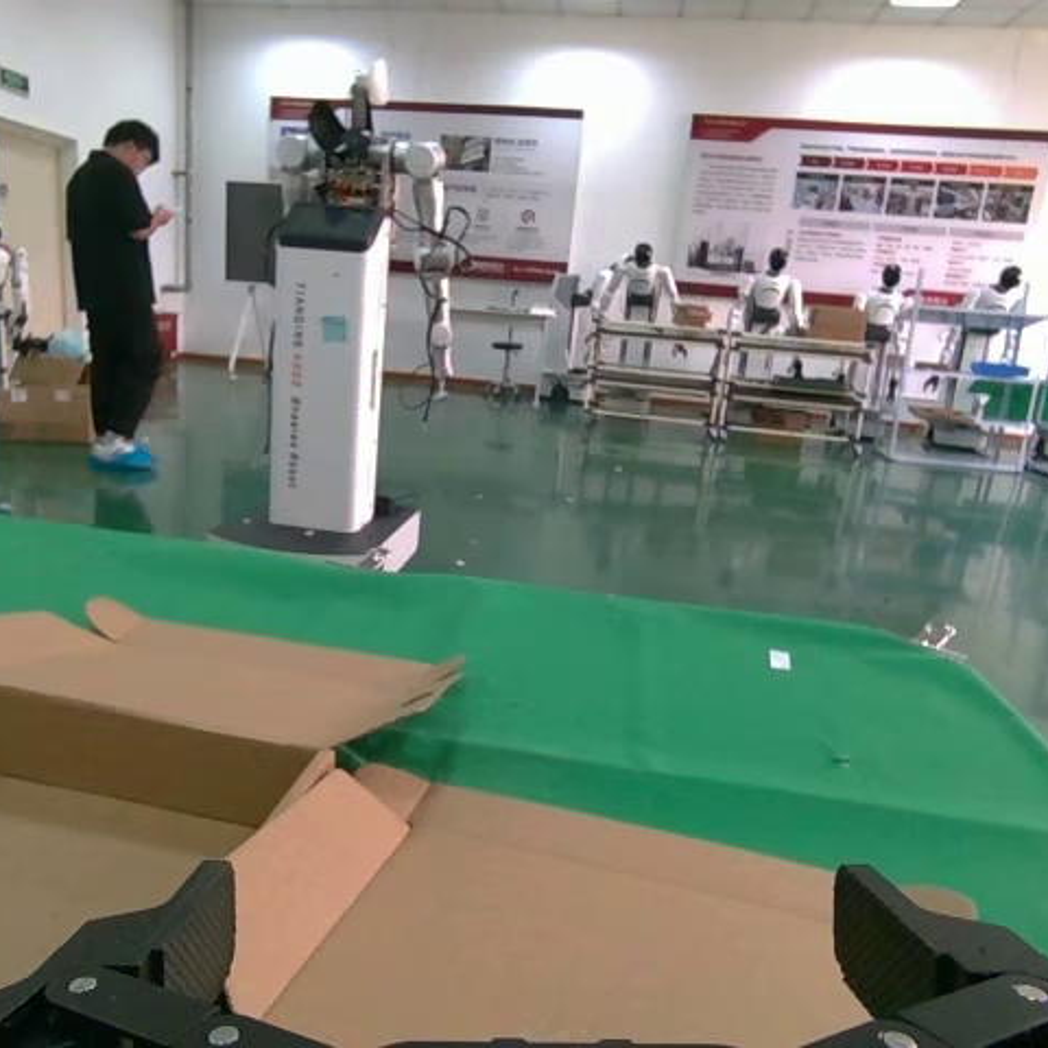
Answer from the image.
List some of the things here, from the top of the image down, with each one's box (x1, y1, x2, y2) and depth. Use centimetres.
- white humanoid robot: [214, 63, 463, 570]; 253.4 cm
- wall poster: [269, 98, 583, 284]; 658.3 cm
- white humanoid robot: [594, 242, 679, 367]; 629.6 cm
- white humanoid robot: [729, 247, 808, 378]; 600.7 cm
- white humanoid robot: [854, 264, 910, 400]; 571.2 cm
- metal rack: [878, 293, 1046, 474]; 560.7 cm
- brown cardboard box: [808, 306, 867, 345]; 579.9 cm
- white table: [452, 306, 557, 406]; 662.5 cm
- metal rack: [583, 319, 727, 439]; 631.1 cm
- metal rack: [718, 332, 878, 454]; 580.9 cm

